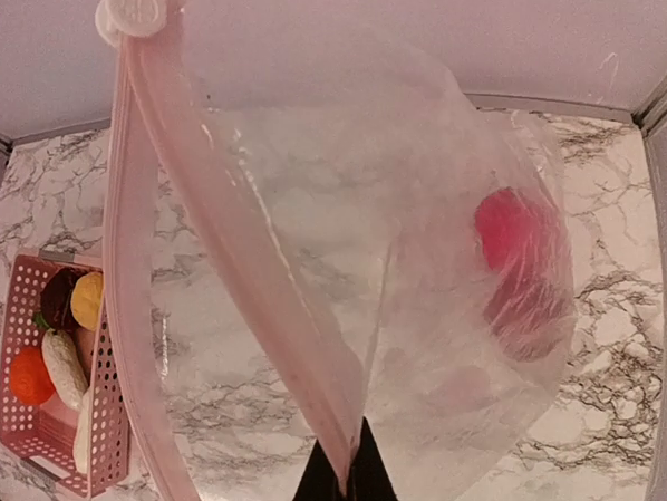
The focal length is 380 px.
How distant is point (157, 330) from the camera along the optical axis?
1.432 ft

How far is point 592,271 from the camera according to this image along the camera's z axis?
360 millimetres

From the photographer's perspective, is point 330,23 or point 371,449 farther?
point 330,23

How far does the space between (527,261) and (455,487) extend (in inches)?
9.82

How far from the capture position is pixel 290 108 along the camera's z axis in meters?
0.465

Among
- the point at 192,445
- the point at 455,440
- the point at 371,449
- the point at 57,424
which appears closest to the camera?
the point at 371,449

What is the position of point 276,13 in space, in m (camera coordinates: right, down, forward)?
(-0.061, -0.250, 0.352)

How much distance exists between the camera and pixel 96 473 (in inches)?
13.08

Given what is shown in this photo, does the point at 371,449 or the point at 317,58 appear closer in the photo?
the point at 371,449

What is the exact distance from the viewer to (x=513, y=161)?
0.404 m

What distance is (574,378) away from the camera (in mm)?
339

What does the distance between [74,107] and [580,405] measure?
83.8 cm

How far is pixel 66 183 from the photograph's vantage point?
20.76 inches

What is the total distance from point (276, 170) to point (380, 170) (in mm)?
125

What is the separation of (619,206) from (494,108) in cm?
19.6

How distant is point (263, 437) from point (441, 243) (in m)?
0.284

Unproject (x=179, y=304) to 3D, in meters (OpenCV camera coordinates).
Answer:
(-0.187, 0.065, 0.438)

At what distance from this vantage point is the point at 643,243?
0.353m

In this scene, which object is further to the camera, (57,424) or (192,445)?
(57,424)

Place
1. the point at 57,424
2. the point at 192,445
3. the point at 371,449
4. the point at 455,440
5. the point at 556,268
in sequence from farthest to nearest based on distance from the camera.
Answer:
the point at 57,424 > the point at 192,445 > the point at 556,268 > the point at 455,440 > the point at 371,449

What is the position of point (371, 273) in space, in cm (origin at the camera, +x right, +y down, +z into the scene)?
(4.0, 2.4, 39.8)

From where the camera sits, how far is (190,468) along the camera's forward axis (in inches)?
15.27

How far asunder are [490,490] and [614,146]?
0.430m
